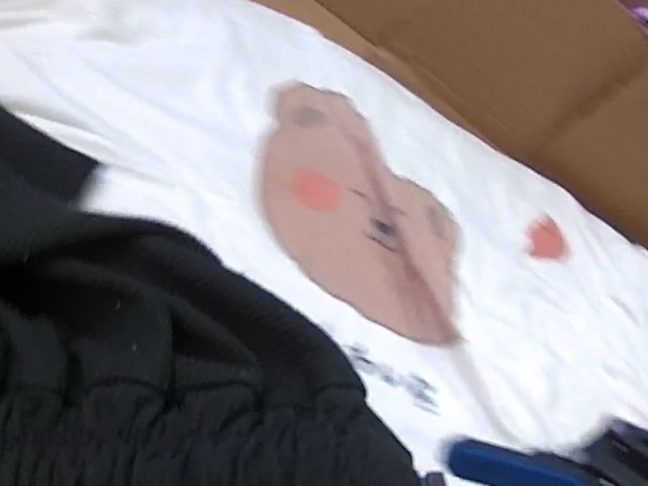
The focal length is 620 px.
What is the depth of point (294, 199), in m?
0.429
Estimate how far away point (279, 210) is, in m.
0.416
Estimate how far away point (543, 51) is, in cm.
59.3
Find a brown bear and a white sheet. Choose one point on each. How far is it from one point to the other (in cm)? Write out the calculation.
Brown bear: at (360, 230), depth ≈ 45.6 cm
White sheet: at (149, 69), depth ≈ 38.6 cm
Gap in the image plane ≈ 18.6 cm
Depth gap = 45.6 - 38.6 = 7.0 cm
Total distance = √(gap in the image plane² + depth gap²) = √(18.6² + 7.0²) = 19.9 cm
